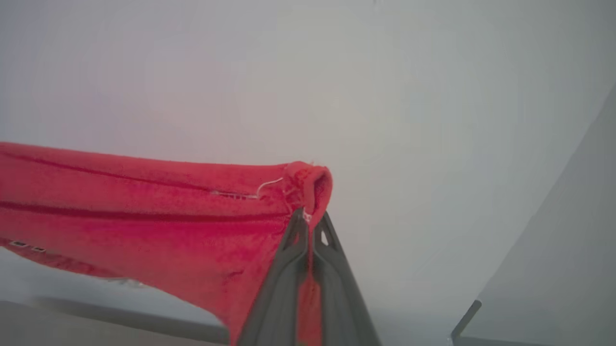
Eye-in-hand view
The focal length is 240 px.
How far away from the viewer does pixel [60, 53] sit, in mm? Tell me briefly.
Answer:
The depth of pixel [60, 53] is 244 mm.
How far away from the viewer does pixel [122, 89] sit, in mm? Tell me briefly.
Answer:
The depth of pixel [122, 89] is 250 mm.
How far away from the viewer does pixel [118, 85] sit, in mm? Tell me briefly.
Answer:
The depth of pixel [118, 85] is 248 mm.
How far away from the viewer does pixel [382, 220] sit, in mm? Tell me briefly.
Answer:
The depth of pixel [382, 220] is 303 mm.
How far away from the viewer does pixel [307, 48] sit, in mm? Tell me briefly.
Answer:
The depth of pixel [307, 48] is 233 mm.
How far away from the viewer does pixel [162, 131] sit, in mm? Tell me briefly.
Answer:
The depth of pixel [162, 131] is 267 mm.
